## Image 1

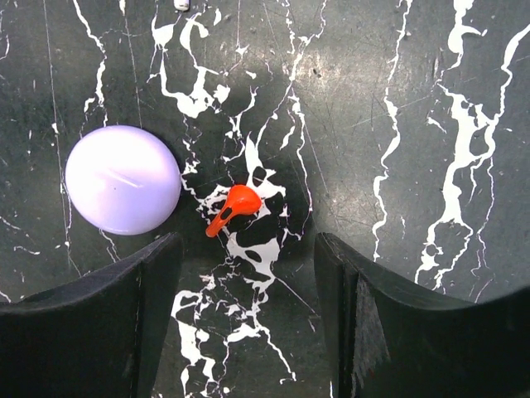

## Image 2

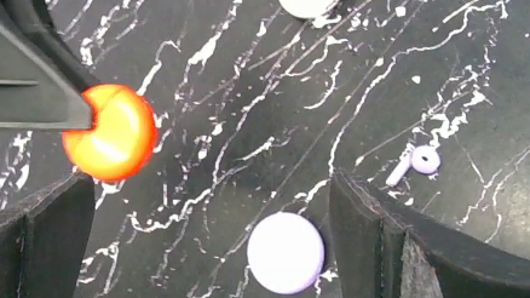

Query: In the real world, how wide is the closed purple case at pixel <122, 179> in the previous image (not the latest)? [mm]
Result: Around 48 millimeters, I'd say.
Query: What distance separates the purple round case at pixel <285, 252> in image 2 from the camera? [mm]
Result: 288 millimeters, roughly.
